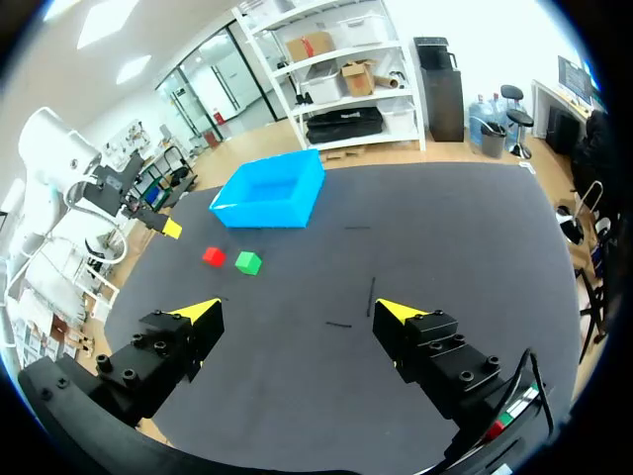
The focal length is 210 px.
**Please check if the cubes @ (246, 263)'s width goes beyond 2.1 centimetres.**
yes

